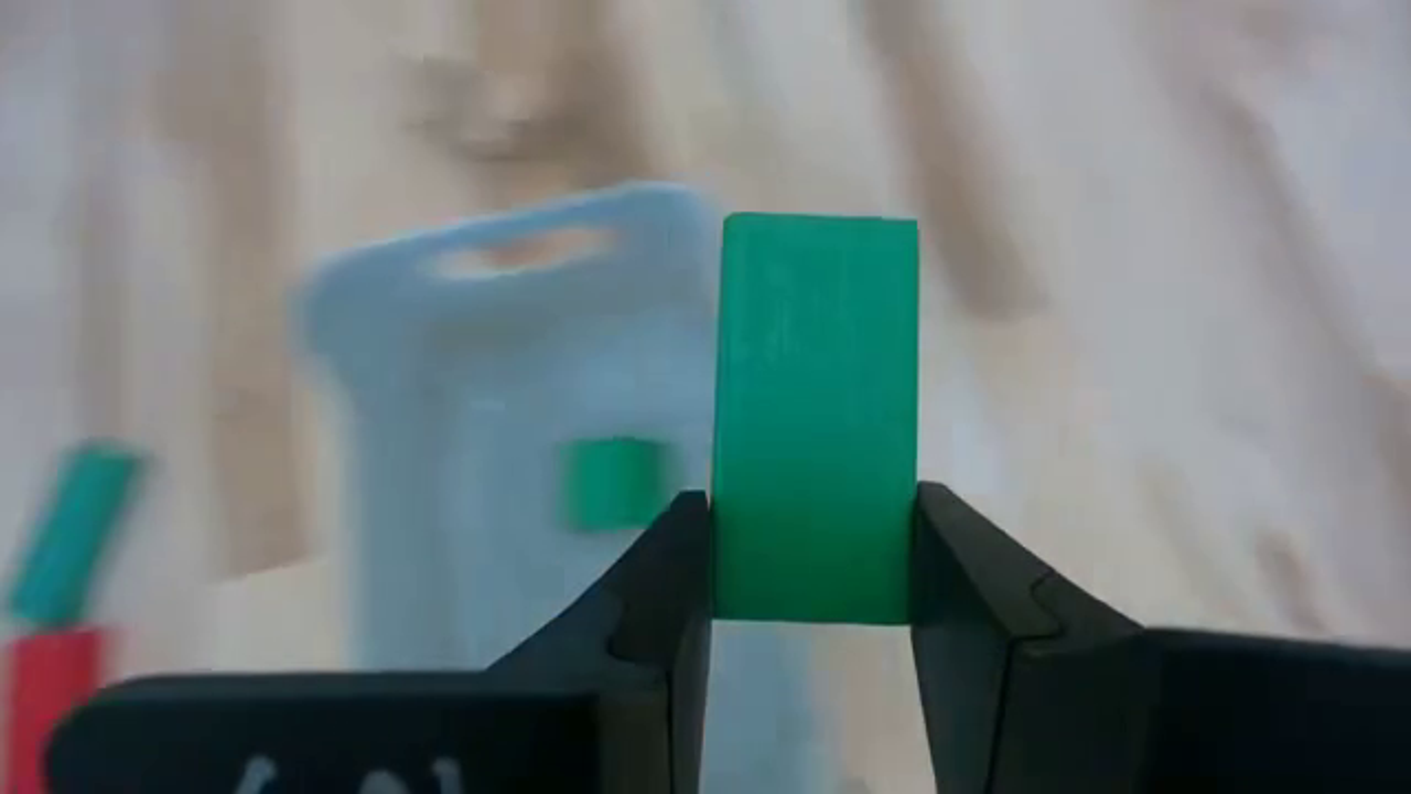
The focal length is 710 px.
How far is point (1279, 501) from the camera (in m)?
0.228
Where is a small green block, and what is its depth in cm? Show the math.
Position in the image: (614, 466)
Opposite edges: (564, 487), (667, 479)
Span in pixels = √((667 - 564)² + (487 - 479)²) = 103 px
Physical span ≈ 3.7 cm
Distance = focal length × physical span / span in pixels = 710 × 3.7 / 103 = 25.5 cm
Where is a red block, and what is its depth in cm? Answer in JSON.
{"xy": [56, 658], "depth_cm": 27.7}
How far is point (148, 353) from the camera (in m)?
0.310
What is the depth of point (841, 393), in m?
0.098
